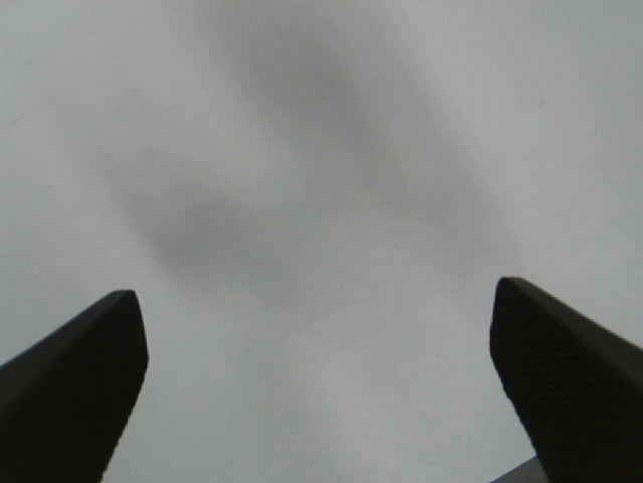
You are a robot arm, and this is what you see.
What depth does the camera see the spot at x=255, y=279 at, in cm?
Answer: Depth: 22.2 cm.
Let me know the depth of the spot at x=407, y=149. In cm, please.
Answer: The camera is 22.4 cm from the spot at x=407, y=149.
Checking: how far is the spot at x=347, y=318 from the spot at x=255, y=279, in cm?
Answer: Roughly 4.5 cm in a straight line.
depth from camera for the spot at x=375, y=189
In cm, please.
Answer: About 22.4 cm from the camera.
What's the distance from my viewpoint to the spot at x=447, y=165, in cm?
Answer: Around 22.5 cm.
